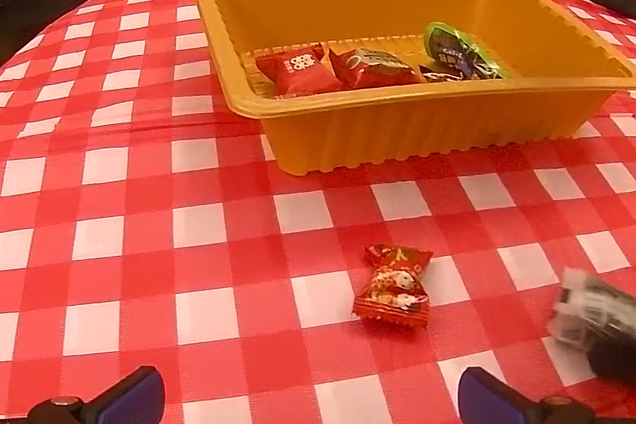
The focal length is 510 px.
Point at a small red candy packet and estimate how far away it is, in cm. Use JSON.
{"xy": [360, 69], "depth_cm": 30.8}
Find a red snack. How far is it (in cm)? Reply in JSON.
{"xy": [394, 296], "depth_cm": 21.8}
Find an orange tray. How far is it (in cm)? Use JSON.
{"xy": [376, 5], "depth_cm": 39.0}
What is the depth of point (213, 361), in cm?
21.3
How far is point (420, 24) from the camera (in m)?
0.409
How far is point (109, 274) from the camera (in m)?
0.241
